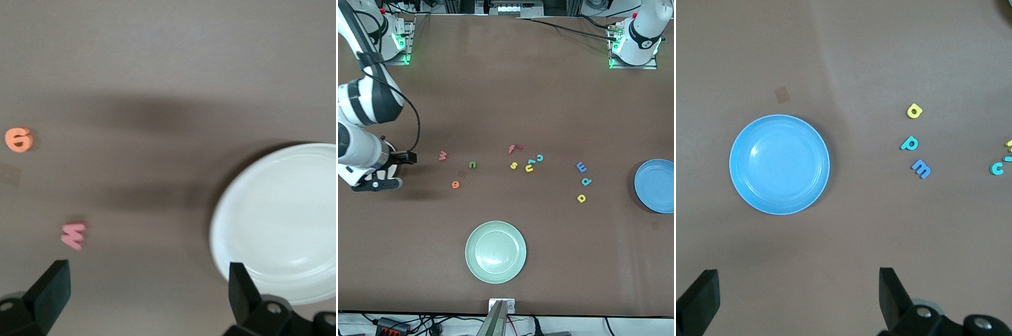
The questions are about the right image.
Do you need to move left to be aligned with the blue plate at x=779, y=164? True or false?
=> True.
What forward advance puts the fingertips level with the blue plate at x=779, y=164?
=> About 15.4 inches.
